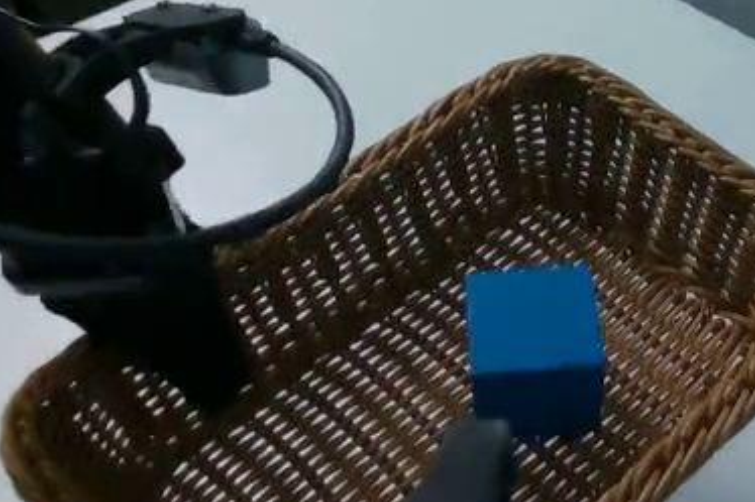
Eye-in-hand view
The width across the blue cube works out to five centimetres.
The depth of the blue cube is forty-seven centimetres.
